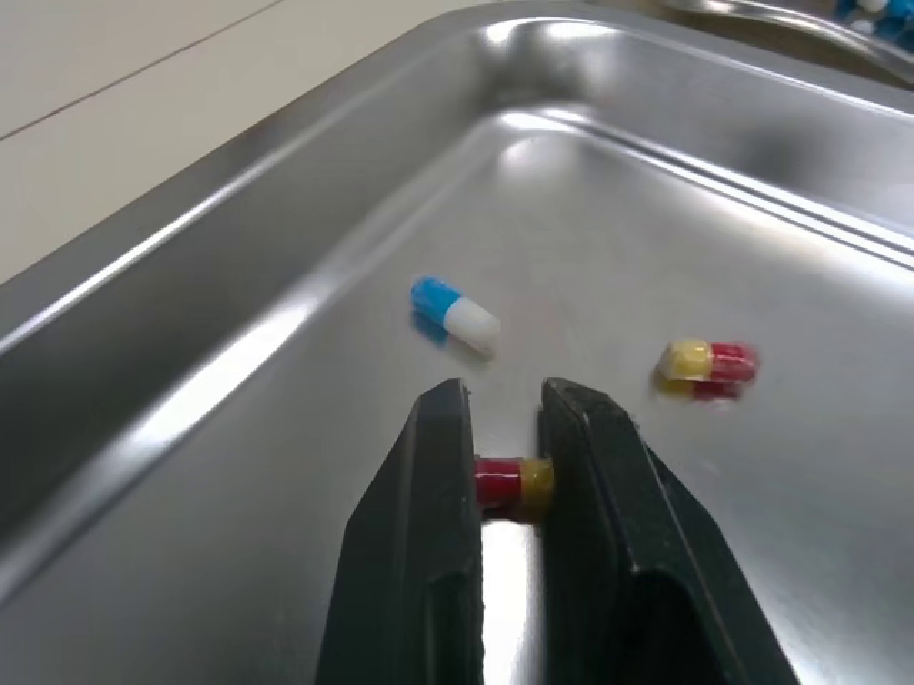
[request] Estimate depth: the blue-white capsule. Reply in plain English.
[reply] The distance between the lens and the blue-white capsule is 11.2 centimetres.
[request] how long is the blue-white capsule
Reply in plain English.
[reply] The longest visible dimension of the blue-white capsule is 2.1 centimetres.
